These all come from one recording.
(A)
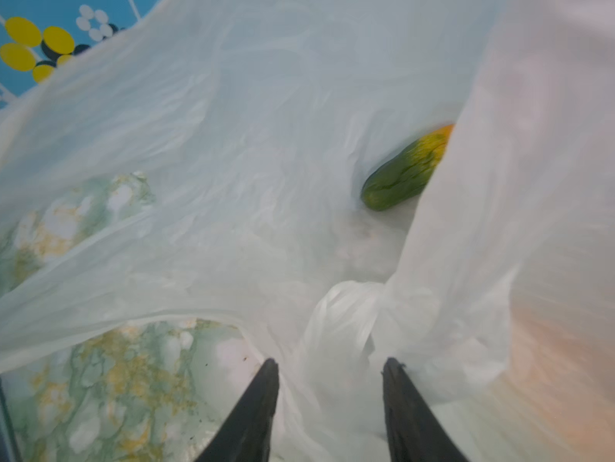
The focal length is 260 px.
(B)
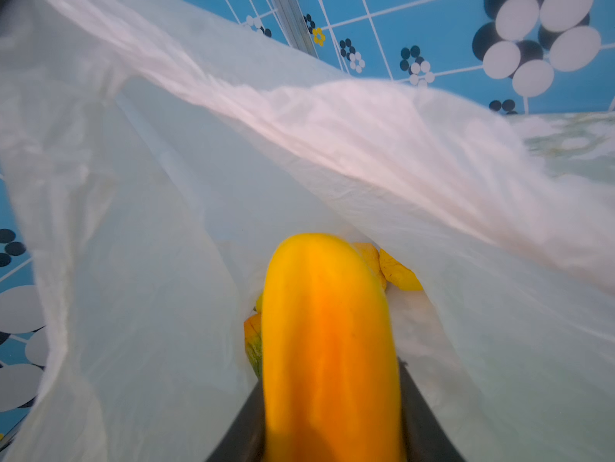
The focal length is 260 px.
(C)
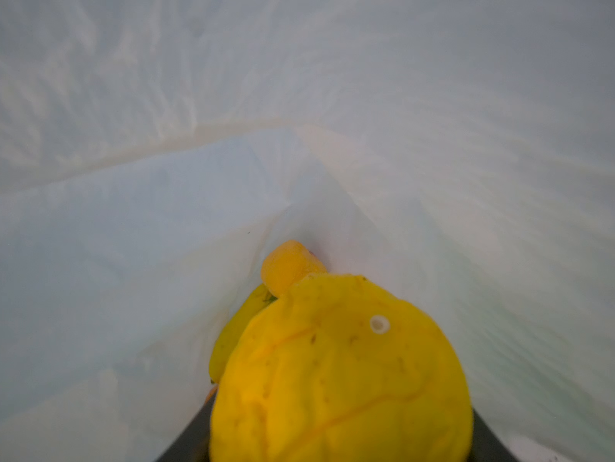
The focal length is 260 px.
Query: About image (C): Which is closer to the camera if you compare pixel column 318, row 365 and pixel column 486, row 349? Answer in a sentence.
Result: Pixel column 318, row 365 and pixel column 486, row 349 differ in depth, and the closer of them is pixel column 318, row 365.
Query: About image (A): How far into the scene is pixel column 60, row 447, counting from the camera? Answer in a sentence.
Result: Relative to the camera, pixel column 60, row 447 sits at a depth of 21.1 cm.
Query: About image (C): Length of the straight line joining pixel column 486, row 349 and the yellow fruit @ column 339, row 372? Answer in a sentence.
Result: The Euclidean distance from pixel column 486, row 349 to the yellow fruit @ column 339, row 372 measures 19.2 cm.
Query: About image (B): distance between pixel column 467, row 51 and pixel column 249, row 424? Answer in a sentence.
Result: Pixel column 467, row 51 and pixel column 249, row 424 sit about 57.6 cm from each other.
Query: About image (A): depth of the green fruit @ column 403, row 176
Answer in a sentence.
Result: From the look of it, the green fruit @ column 403, row 176 is 22.2 cm from the camera.
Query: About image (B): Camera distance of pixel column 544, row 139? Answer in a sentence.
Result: The depth at pixel column 544, row 139 is 34.3 cm.
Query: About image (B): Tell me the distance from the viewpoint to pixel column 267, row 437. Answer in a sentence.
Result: The depth of pixel column 267, row 437 is 7.0 cm.
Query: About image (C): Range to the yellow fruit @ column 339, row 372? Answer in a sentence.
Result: In camera coordinates, the yellow fruit @ column 339, row 372 has a depth of 6.5 cm.
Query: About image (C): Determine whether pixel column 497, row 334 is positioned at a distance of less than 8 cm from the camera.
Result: no
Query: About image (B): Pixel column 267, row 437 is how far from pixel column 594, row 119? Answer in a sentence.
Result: Taking depth into account, pixel column 594, row 119 and pixel column 267, row 437 are 52.8 cm apart.
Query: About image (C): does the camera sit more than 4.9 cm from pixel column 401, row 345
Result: yes
